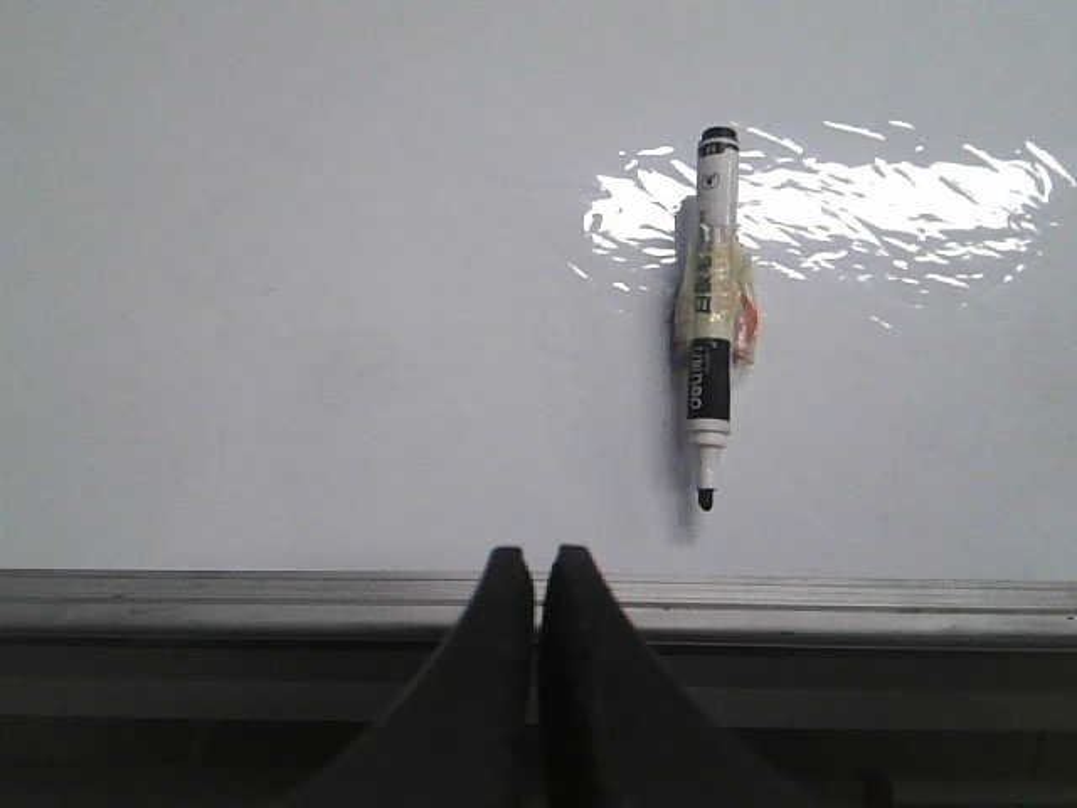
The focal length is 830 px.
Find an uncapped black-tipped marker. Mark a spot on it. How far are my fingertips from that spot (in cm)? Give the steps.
Where the fingertips would meet: pixel (536, 606), depth: about 11.6 cm
Uncapped black-tipped marker: pixel (707, 322), depth: about 28.0 cm
Forward = object depth - fingertip depth = 28.0 - 11.6 = 16.4 cm
Right of the fingertips: about 5.7 cm
Down from the fingertips: about -4.9 cm
Total distance = sqrt(forward^2 + right^2 + down^2) = sqrt(16.4^2 + 5.7^2 + (-4.9)^2) = 18.0 cm
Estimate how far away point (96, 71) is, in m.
0.330
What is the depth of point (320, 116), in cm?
32.9
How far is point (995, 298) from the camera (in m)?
0.317
